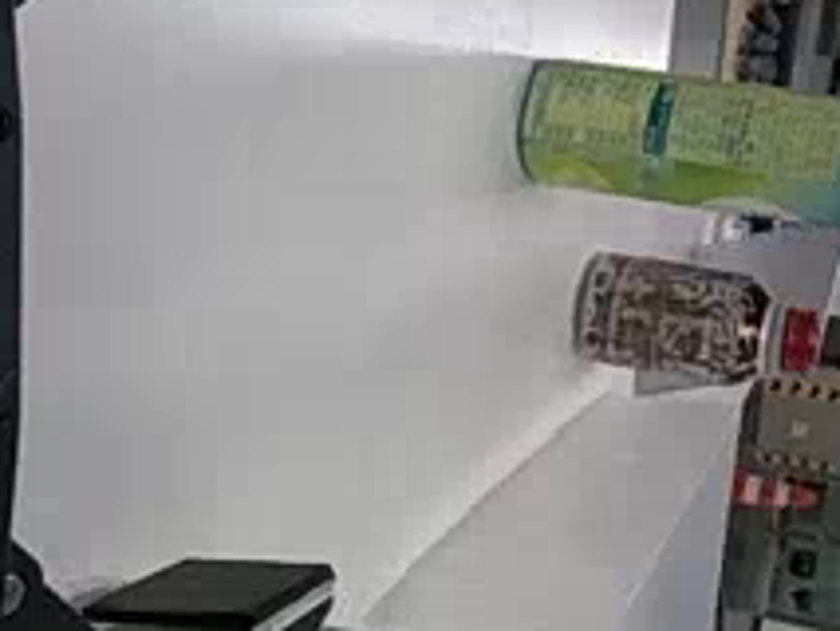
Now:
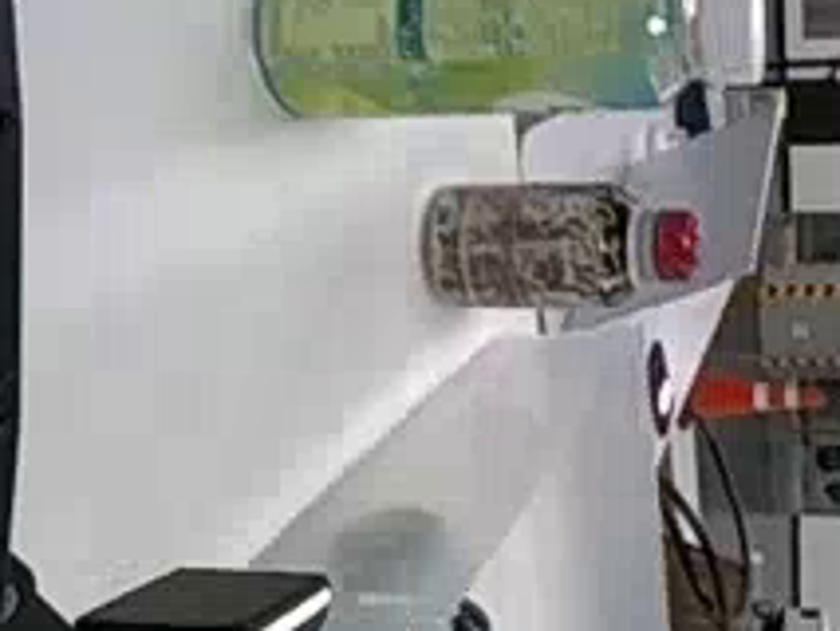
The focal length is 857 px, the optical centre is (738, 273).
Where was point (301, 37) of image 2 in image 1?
[561, 117]
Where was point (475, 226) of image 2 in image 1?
[628, 293]
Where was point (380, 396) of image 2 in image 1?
[522, 431]
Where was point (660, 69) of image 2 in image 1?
out of view
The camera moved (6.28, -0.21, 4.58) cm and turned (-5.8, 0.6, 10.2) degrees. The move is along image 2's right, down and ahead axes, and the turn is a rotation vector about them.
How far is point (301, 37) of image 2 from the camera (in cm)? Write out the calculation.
Match in image 1: (561, 117)
Lens distortion: small
Corrected for the turn = (561, 117) rotated by (5.8, -0.6, -10.2) degrees = (514, 61)
Parallax in x = 514 - 301 = 213 px
Pixels from centre = 514 - 738 = -224 px
Depth = (focal length · move right - pixels from centre · move ahead) / parallax = (857 · 6.28 - (-224) · 4.58) / 213 = (5381.96 - (-1025.92)) / 213 = 6407.88 / 213 = 30.1 cm
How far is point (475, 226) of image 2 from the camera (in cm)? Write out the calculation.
Match in image 1: (628, 293)
Lens distortion: small
Corrected for the turn = (628, 293) rotated by (5.8, -0.6, -10.2) degrees = (616, 227)
Parallax in x = 616 - 475 = 141 px
Pixels from centre = 616 - 738 = -122 px
Depth = (focal length · move right - pixels from centre · move ahead) / parallax = (857 · 6.28 - (-122) · 4.58) / 141 = (5381.96 - (-558.76)) / 141 = 5940.72 / 141 = 42.1 cm
